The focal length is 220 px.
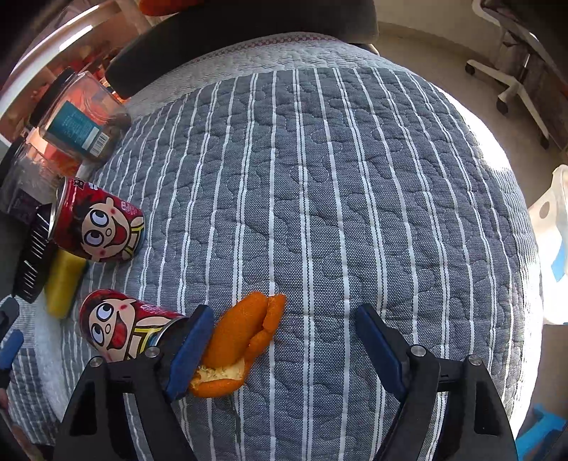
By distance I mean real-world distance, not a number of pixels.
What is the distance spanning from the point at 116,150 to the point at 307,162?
0.26m

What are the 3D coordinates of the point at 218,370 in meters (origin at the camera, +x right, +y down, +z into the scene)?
(-0.035, 0.063, 0.097)

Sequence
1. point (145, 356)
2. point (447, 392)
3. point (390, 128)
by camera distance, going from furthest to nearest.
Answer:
point (390, 128) → point (447, 392) → point (145, 356)

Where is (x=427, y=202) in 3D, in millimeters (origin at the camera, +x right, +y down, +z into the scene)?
(94, -31, 120)

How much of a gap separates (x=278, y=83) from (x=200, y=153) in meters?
0.10

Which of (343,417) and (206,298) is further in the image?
(206,298)

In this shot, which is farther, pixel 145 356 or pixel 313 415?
pixel 313 415

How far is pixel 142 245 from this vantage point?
157 millimetres

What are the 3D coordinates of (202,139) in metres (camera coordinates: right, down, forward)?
(-0.076, -0.102, 0.174)

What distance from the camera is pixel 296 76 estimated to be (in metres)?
0.17

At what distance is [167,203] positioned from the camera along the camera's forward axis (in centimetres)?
16.0

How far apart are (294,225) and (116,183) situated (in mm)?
209

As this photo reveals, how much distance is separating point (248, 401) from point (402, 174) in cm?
17.7

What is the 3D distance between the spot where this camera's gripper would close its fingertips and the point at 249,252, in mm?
42

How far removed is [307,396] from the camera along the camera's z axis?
10.3 centimetres

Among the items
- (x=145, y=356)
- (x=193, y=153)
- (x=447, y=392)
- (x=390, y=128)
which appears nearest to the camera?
(x=145, y=356)

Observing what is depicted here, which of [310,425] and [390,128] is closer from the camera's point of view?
[310,425]

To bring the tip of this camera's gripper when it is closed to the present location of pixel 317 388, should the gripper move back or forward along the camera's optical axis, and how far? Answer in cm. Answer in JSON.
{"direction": "back", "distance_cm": 2.5}

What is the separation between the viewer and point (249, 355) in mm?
104

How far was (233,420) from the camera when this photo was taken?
0.340 ft

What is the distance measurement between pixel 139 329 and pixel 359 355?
0.12m

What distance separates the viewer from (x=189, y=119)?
182mm

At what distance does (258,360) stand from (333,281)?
0.06 m

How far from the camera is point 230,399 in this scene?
109 millimetres

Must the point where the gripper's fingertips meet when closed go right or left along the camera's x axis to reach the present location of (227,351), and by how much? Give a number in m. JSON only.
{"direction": "left", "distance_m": 0.031}

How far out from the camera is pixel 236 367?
0.329 ft

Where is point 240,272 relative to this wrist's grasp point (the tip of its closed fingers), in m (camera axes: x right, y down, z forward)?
(-0.029, -0.022, 0.002)
